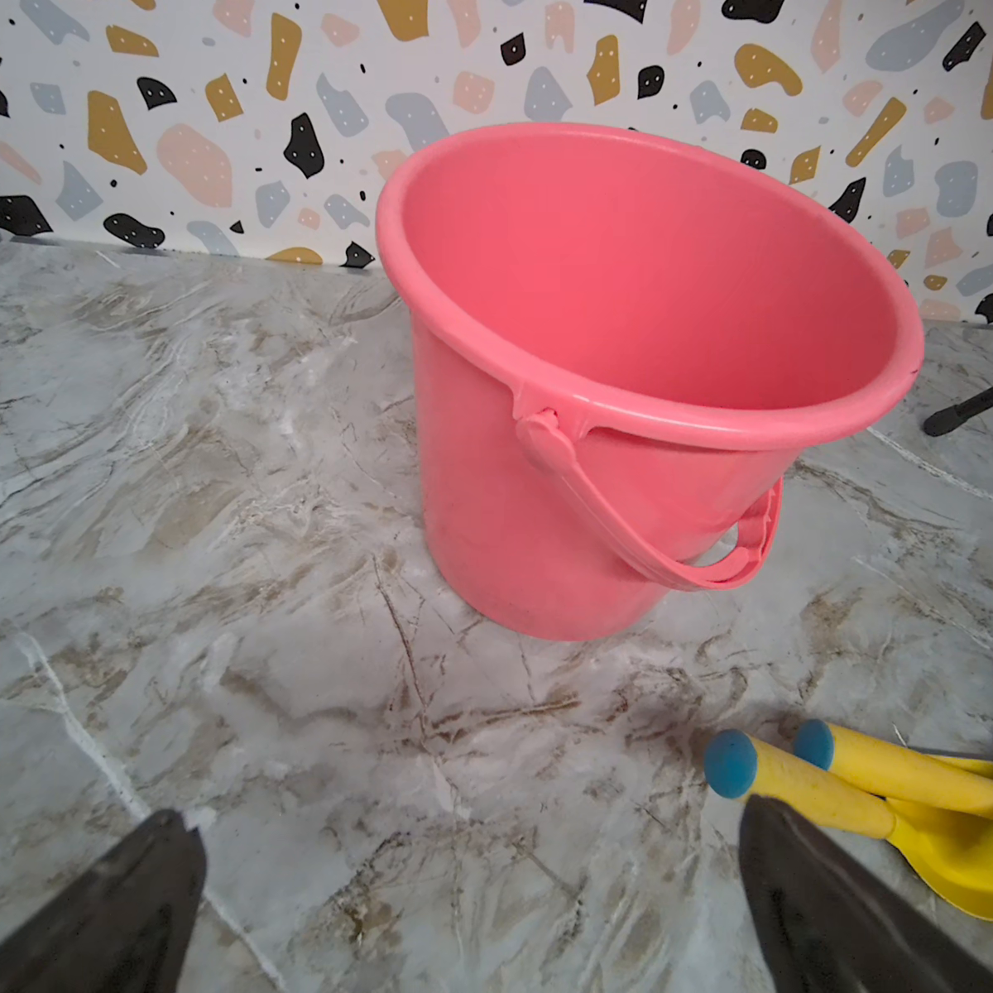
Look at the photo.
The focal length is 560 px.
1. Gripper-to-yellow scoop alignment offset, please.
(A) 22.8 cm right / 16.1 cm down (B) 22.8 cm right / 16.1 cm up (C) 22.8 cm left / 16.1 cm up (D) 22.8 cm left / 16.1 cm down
A
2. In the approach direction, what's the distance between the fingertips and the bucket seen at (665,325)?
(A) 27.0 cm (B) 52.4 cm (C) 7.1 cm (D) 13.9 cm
A
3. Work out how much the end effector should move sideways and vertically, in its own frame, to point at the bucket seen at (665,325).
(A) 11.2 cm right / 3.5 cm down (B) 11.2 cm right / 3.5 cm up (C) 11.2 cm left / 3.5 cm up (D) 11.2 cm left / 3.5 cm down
B
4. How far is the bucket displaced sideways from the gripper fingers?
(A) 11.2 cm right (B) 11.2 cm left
A
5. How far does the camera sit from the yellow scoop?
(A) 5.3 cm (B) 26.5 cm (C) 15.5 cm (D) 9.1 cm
B
